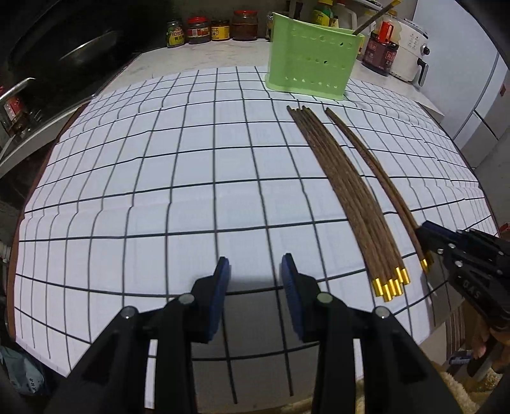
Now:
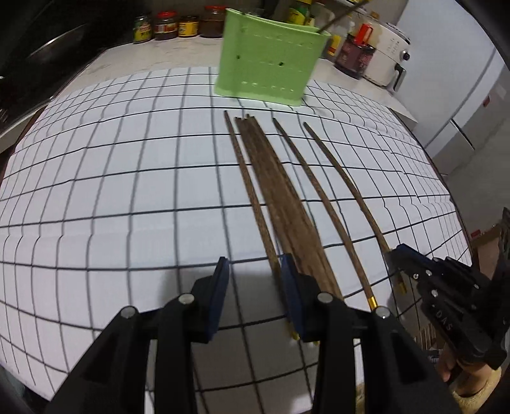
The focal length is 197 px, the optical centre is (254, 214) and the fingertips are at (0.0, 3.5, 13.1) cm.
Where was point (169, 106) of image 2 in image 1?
[231, 97]
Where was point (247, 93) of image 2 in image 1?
[298, 89]
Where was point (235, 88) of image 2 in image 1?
[286, 84]
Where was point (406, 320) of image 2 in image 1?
[438, 297]
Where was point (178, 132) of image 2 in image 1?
[246, 119]
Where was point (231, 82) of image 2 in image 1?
[282, 79]
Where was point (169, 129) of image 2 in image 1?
[237, 116]
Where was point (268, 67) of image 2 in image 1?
[315, 65]
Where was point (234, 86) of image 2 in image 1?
[286, 82]
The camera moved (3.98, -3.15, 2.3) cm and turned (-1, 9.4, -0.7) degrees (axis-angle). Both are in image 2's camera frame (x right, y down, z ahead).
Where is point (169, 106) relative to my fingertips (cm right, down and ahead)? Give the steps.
Match in image 1: (231, 97)
Lens distortion: too large to triangulate
Depth by eye ≈ 21.2 cm
Right of the camera ≈ -11.1 cm
Down from the camera ≈ -14.3 cm
From the fingertips = (right, down, depth) - fingertips = (-11.1, -14.3, 21.2) - (0.0, 3.5, 13.1) = (-11.1, -17.8, 8.1) cm
Between the fingers? no
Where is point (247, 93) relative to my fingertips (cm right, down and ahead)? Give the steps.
Match in image 1: (298, 89)
Lens distortion: too large to triangulate
Depth by eye ≈ 25.0 cm
Right of the camera ≈ -1.0 cm
Down from the camera ≈ -17.8 cm
From the fingertips = (right, down, depth) - fingertips = (-1.0, -17.8, 25.0) - (0.0, 3.5, 13.1) = (-1.0, -21.3, 11.9) cm
Between the fingers? no
